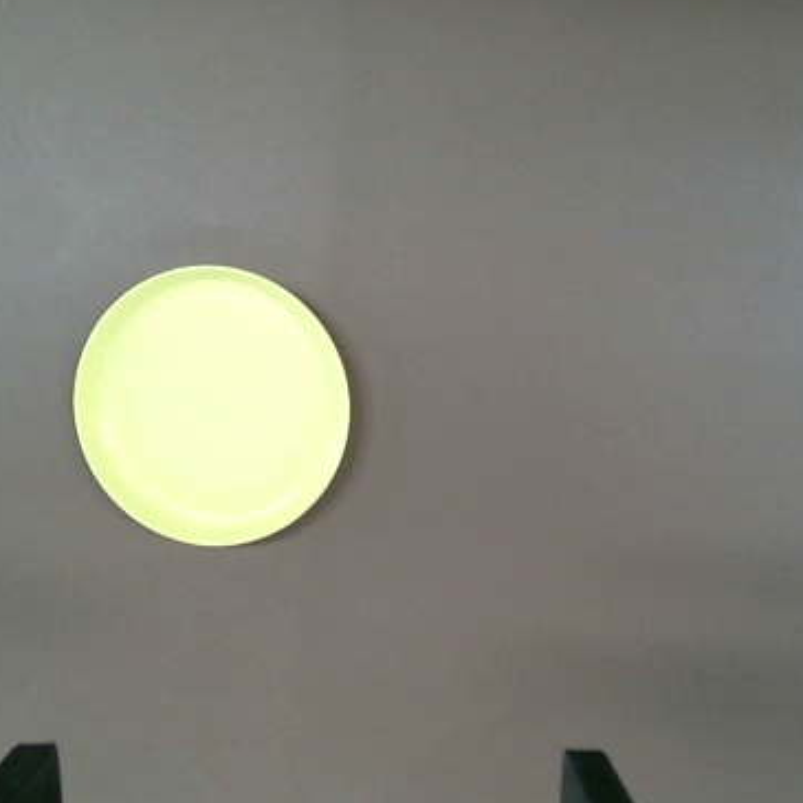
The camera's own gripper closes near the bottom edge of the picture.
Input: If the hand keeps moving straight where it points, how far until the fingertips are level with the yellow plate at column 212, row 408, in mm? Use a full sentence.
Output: Along the tool axis, the yellow plate at column 212, row 408 sits beyond the tool tip by 420 millimetres.
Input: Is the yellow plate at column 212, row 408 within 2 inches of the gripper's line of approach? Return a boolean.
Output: False
